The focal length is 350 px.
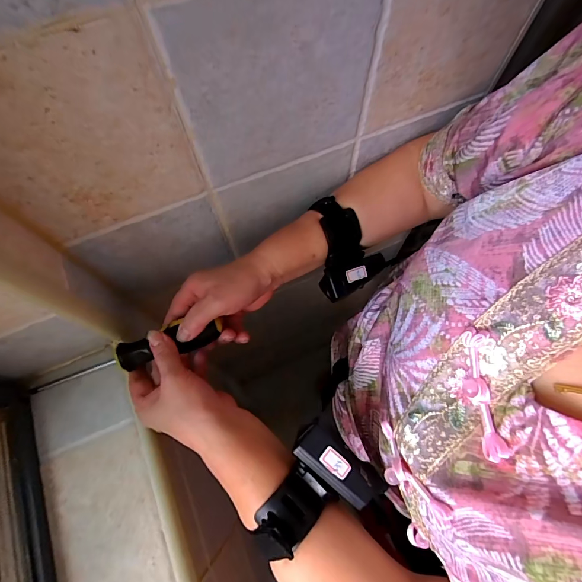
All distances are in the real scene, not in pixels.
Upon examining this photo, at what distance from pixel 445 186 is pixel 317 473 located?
255 millimetres

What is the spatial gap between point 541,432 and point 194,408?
0.232 metres

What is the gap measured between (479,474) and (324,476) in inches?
4.57

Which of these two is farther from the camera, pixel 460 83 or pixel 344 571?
pixel 460 83

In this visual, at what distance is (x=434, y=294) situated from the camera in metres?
0.230

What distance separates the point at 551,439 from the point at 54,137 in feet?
1.061

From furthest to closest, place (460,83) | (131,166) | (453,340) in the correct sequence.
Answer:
(460,83), (131,166), (453,340)

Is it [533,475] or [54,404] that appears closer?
[533,475]

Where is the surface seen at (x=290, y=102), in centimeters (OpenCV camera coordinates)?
(0.0, -14.5, 26.6)

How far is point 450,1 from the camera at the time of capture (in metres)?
0.245

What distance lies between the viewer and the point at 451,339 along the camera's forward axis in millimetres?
220

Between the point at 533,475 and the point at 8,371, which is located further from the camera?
the point at 8,371

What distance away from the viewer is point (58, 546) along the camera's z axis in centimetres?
30.3

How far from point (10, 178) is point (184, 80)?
130mm

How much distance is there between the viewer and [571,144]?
0.599 ft

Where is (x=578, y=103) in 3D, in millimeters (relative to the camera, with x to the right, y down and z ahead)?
(150, -98, 181)

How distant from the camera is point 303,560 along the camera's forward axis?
0.238 metres

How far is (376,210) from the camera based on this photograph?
1.144 feet

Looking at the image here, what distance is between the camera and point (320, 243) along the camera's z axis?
13.45 inches

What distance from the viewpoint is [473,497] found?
7.14 inches

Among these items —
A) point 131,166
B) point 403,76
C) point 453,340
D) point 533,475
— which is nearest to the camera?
point 533,475

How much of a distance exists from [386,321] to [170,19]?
0.852ft

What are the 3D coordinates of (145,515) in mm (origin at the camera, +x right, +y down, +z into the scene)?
(-130, 200, 309)
